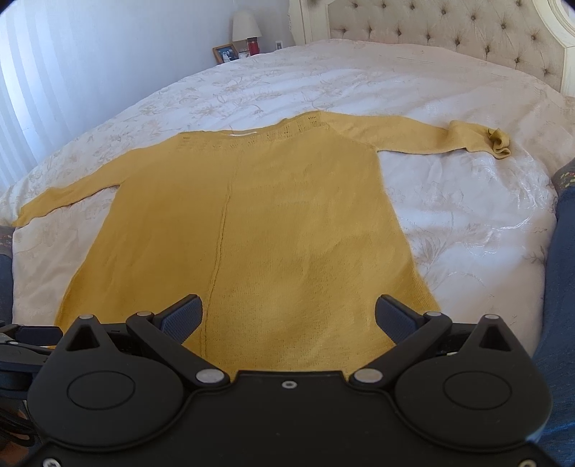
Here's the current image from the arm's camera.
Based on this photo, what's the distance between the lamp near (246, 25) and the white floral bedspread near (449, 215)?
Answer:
1.838 meters.
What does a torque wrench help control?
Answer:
How tightly a fastener is turned
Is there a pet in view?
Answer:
No, there isn't.
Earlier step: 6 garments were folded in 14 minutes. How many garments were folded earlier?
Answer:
6 garments
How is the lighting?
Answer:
The scene is bright and evenly lit, with clear detail on the bed.
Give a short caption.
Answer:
A robot gripper faces a yellow long-sleeved garment spread out on a bed.
